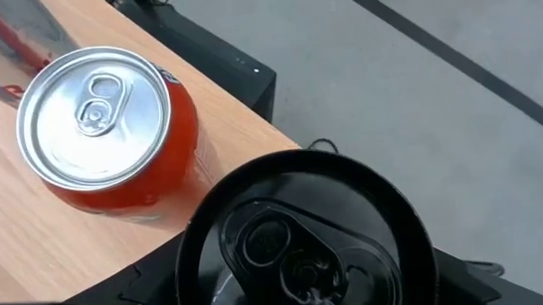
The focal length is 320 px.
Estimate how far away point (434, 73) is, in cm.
139.6
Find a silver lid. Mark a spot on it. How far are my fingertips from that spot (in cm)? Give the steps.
Where the fingertips would meet: pixel (293, 236), depth: about 10.9 cm
Silver lid: pixel (92, 113), depth: about 11.5 cm
Ahead = object depth - fingertip depth = 11.5 - 10.9 = 0.6 cm
Right of the fingertips: about -7.1 cm
Down from the fingertips: about -4.3 cm
Total distance = sqrt(ahead^2 + right^2 + down^2) = sqrt(0.6^2 + (-7.1)^2 + (-4.3)^2) = 8.3 cm
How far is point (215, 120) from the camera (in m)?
0.24
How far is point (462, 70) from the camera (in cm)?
140.0
